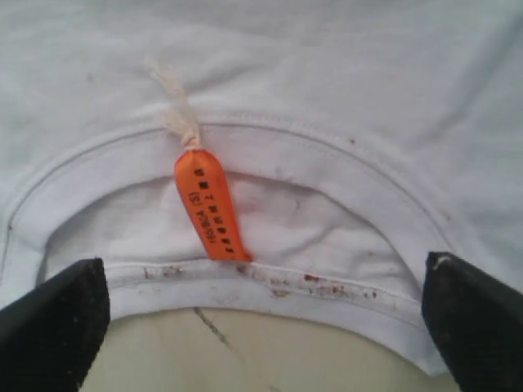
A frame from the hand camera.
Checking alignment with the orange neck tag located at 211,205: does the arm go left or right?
Left
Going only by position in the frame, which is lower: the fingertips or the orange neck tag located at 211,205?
The fingertips
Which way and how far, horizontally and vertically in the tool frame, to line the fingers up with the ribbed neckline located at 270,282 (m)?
0.002 m to the right, 0.024 m down
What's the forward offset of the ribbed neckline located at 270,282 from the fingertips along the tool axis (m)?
0.035 m
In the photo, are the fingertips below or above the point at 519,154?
Below
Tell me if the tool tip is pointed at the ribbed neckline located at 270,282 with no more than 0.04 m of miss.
Yep
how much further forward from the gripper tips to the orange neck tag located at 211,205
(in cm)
2.4 cm
